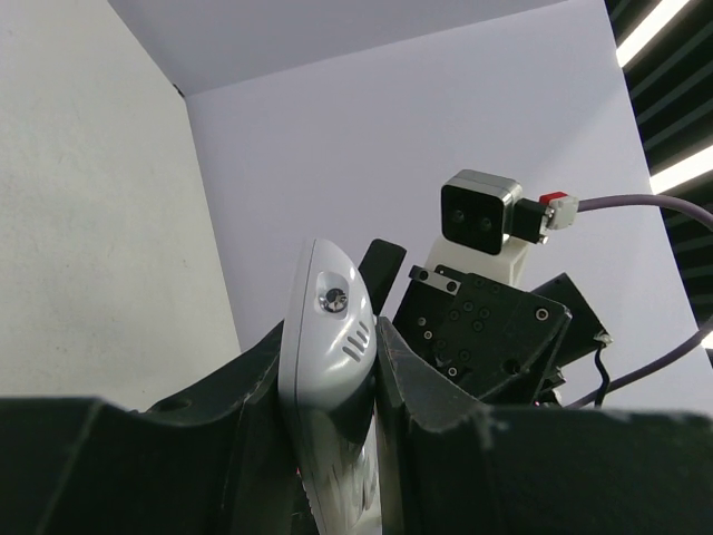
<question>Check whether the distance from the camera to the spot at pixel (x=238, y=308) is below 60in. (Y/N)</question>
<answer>Y</answer>
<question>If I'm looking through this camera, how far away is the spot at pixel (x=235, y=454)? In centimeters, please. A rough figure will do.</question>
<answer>about 6cm</answer>
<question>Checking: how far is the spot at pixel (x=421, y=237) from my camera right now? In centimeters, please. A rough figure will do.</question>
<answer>about 87cm</answer>
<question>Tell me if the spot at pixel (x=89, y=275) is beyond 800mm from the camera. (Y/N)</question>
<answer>N</answer>
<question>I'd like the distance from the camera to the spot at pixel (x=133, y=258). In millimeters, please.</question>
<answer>about 503mm</answer>
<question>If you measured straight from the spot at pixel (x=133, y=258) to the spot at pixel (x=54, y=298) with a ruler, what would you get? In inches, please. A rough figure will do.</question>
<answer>about 6in</answer>
